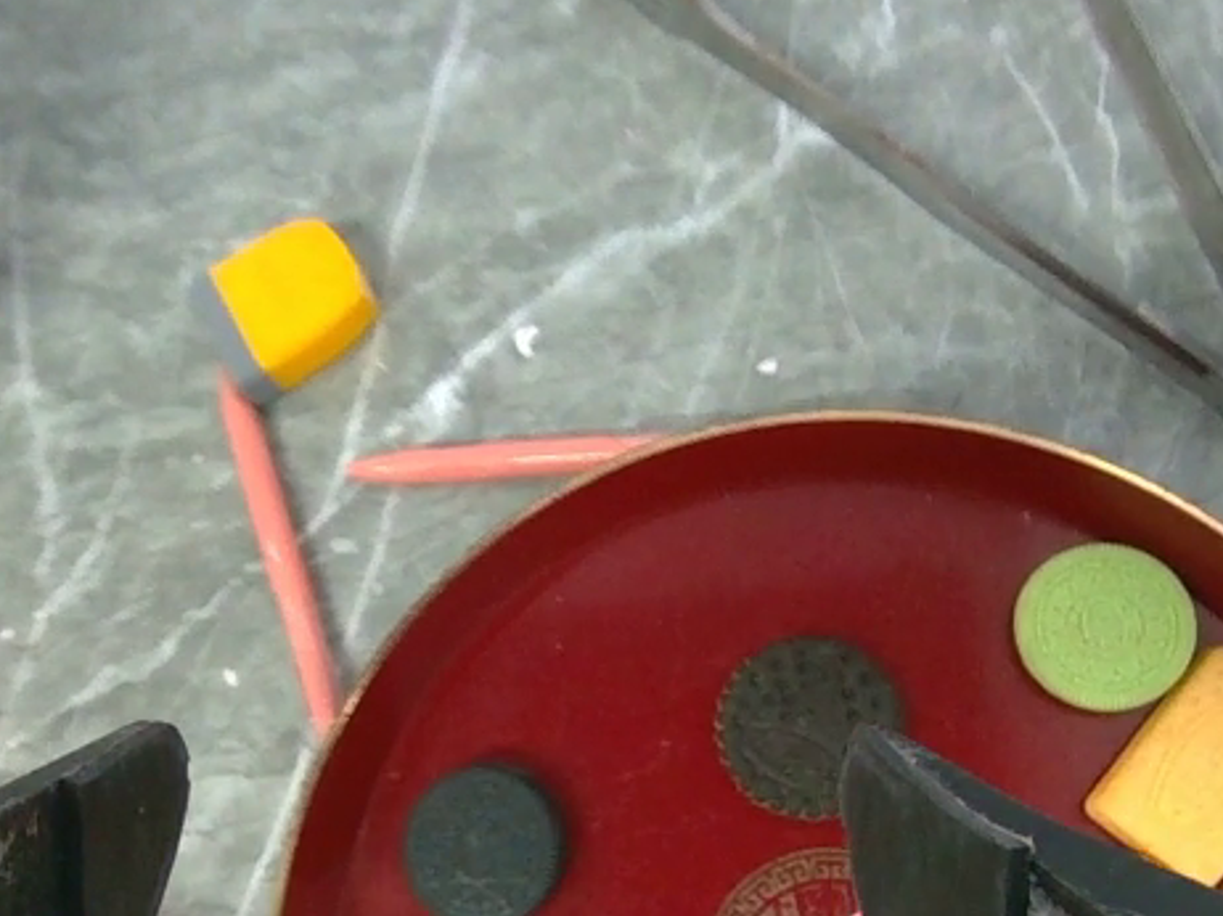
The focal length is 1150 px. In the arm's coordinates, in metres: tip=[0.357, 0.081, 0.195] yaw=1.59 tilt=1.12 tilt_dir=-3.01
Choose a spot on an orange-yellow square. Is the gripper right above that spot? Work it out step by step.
Orange-yellow square: pixel (1213, 763)
Going straight down, the gripper lands at: (688, 827)
Gap right in the picture ~ 0.132 m
Gap up in the picture ~ 0.013 m
Picture right, in the arm's axes = (cos(yaw), sin(yaw)) = (cos(1.59), sin(1.59)) = (-0.019, 1.000)
Picture up, in the arm's axes = (-sin(yaw), cos(yaw)) = (-1.000, -0.019)
Move = gap right * picture right + gap up * picture up = 0.132 * (-0.019, 1.000) + 0.013 * (-1.000, -0.019) = (-0.016, 0.132) m
New position = tip + move = (0.357, 0.081) + (-0.016, 0.132) = (0.341, 0.213) m
Length of the move = sqrt((-0.016)**2 + 0.132**2) = 0.133 m
Lined up (within 0.02 m)? 0.133 >= 0.02, so no
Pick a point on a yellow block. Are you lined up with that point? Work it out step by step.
Yellow block: pixel (295, 295)
Going straight down, the gripper lands at: (688, 827)
Gap right in the picture ~ -0.117 m
Gap up in the picture ~ 0.164 m
Picture right, in the arm's axes = (cos(yaw), sin(yaw)) = (cos(1.59), sin(1.59)) = (-0.019, 1.000)
Picture up, in the arm's axes = (-sin(yaw), cos(yaw)) = (-1.000, -0.019)
Move = gap right * picture right + gap up * picture up = -0.117 * (-0.019, 1.000) + 0.164 * (-1.000, -0.019) = (-0.162, -0.120) m
New position = tip + move = (0.357, 0.081) + (-0.162, -0.120) = (0.195, -0.039) m
Length of the move = sqrt((-0.162)**2 + (-0.120)**2) = 0.202 m
Lined up (within 0.02 m)? 0.202 >= 0.02, so no
